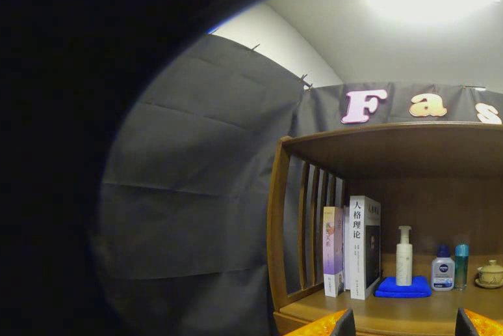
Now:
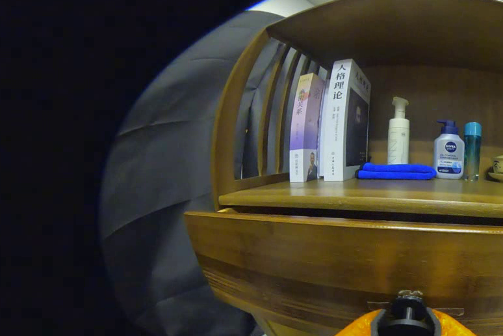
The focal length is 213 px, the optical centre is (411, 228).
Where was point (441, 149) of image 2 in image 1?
[436, 270]
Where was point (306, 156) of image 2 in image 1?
[336, 278]
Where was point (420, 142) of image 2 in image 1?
[421, 256]
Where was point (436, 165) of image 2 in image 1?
[432, 282]
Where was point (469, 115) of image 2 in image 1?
[461, 229]
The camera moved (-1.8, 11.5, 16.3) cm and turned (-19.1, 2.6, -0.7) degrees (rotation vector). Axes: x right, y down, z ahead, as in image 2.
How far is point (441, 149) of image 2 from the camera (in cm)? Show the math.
In image 1: (436, 270)
Lens distortion: too large to triangulate
Estimated depth ≈ 38.3 cm
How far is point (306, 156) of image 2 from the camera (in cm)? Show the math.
In image 1: (336, 278)
Lens distortion: too large to triangulate
Estimated depth ≈ 31.3 cm
